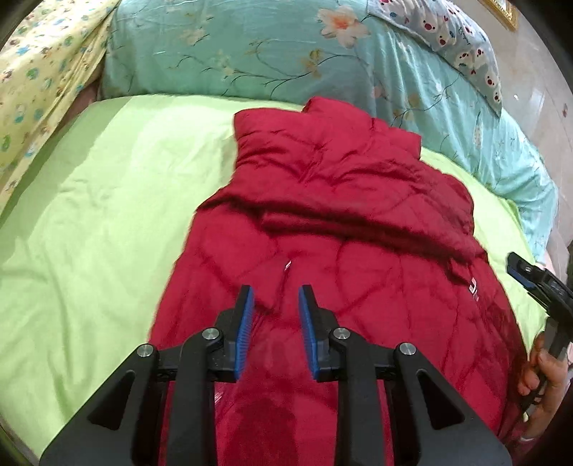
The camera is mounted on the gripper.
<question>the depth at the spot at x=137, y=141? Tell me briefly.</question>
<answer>Roughly 306 mm from the viewpoint.</answer>
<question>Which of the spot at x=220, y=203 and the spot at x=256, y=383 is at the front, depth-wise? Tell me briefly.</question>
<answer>The spot at x=256, y=383, by the look of it.</answer>
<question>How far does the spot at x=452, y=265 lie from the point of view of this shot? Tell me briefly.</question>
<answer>233 mm, roughly.</answer>
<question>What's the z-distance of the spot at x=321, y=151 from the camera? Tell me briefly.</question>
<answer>249 mm.</answer>
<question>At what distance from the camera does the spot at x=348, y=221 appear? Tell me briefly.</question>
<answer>Estimated at 219 mm.</answer>
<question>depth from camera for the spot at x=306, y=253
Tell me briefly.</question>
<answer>The camera is 212 mm from the spot at x=306, y=253.</answer>
